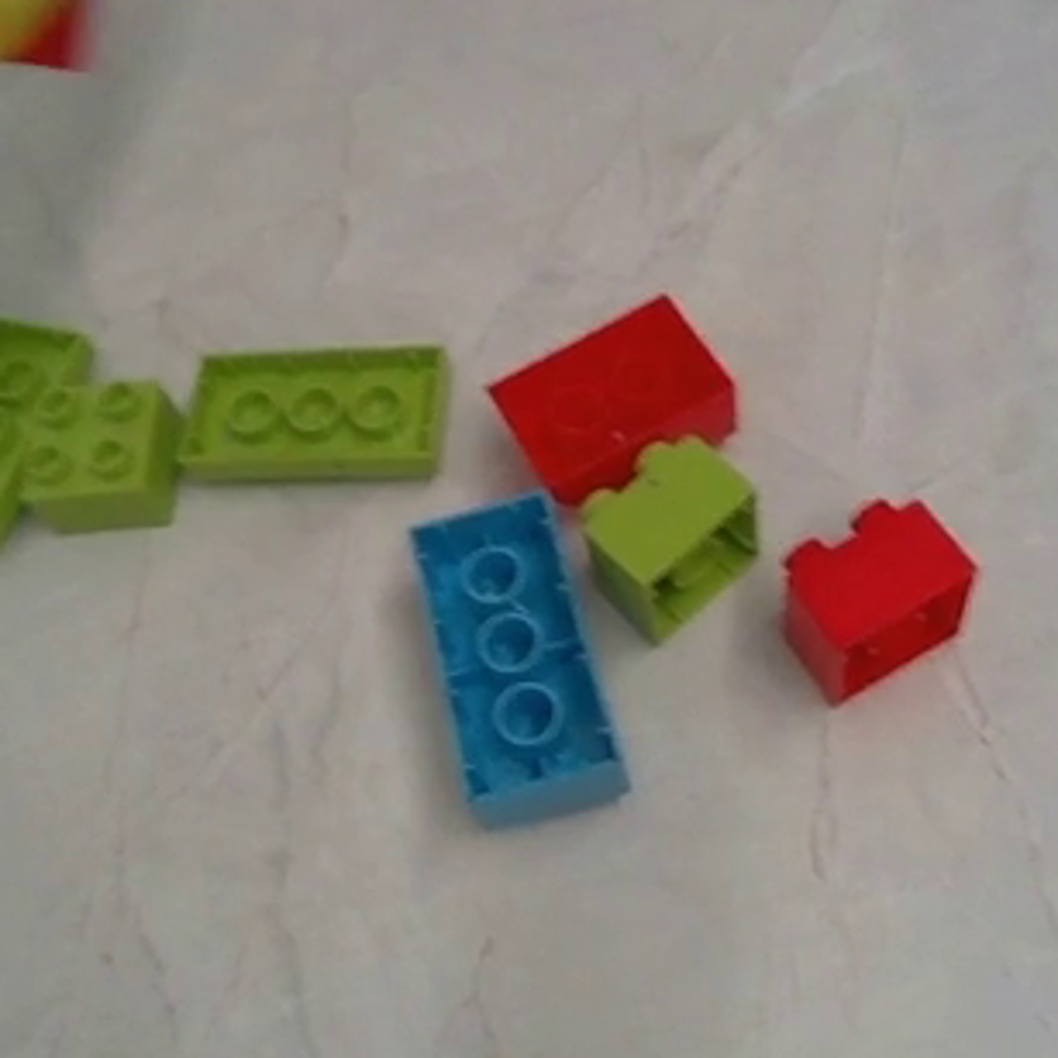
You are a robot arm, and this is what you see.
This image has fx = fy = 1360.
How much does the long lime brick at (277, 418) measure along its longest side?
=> Around 2.5 in.
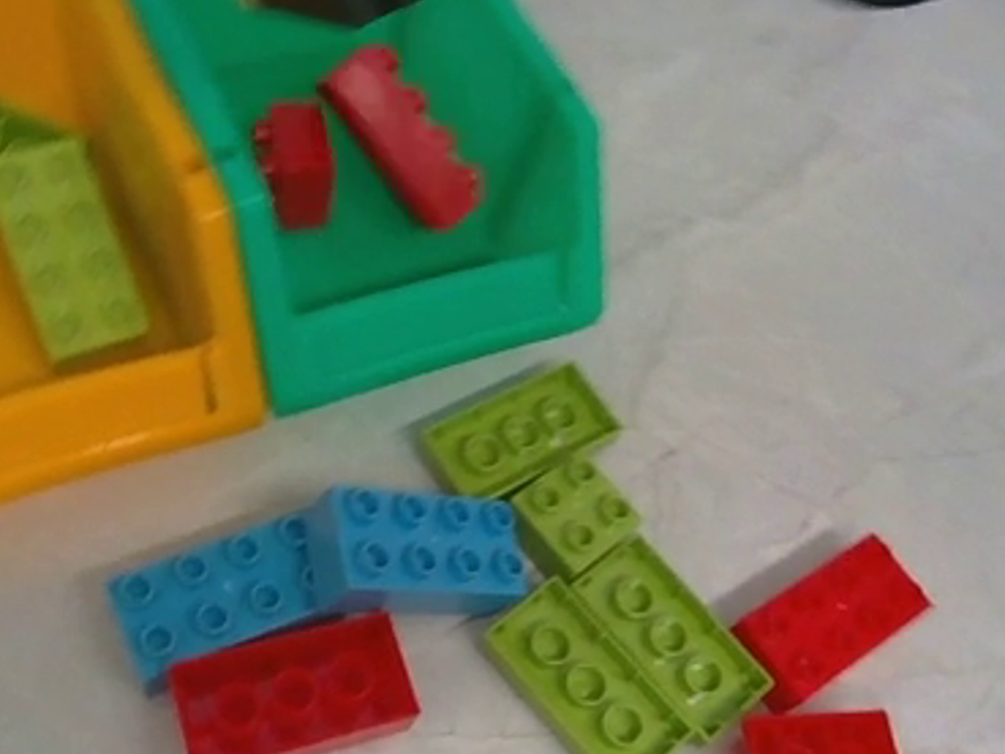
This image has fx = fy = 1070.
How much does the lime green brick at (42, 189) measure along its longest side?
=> Around 2.5 in.
